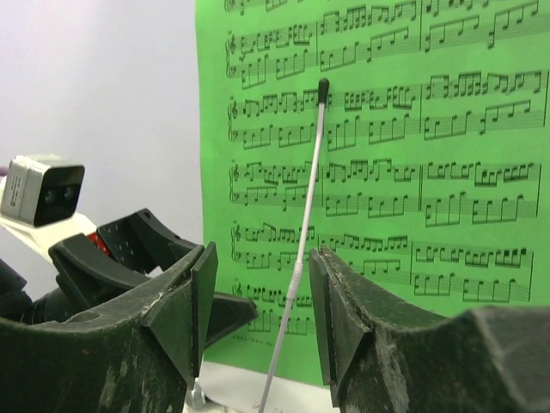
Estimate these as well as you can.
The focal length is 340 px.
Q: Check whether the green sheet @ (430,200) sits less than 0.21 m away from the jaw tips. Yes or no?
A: yes
